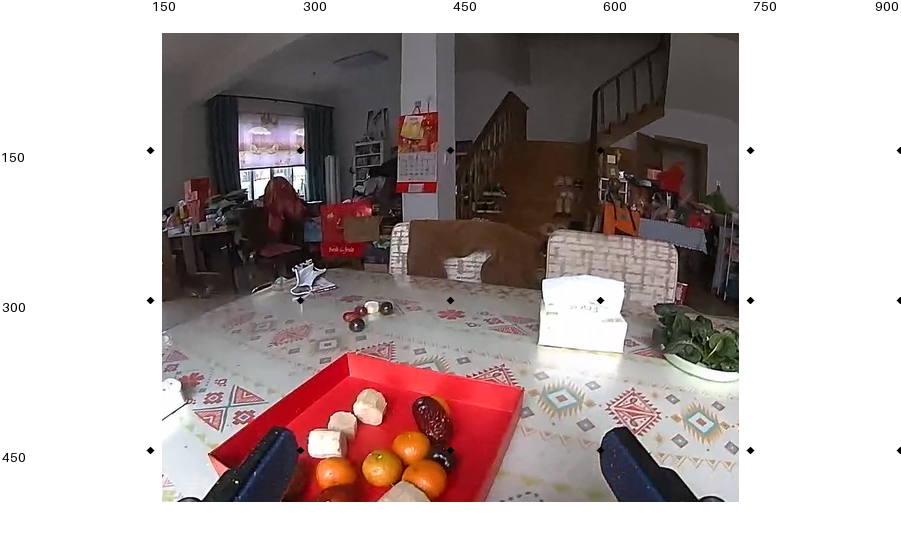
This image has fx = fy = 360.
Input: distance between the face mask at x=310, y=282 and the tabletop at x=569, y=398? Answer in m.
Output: 0.70
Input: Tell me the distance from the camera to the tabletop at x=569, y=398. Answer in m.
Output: 0.39
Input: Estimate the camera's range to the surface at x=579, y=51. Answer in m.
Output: 4.19
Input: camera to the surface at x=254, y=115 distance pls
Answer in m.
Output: 5.28
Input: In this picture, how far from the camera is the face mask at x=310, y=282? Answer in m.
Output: 0.87
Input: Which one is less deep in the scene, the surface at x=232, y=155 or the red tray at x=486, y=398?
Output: red tray at x=486, y=398
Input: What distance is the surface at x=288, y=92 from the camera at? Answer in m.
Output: 5.71
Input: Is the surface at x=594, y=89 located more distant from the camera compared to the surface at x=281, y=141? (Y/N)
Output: N.
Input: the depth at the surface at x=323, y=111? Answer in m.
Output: 6.70
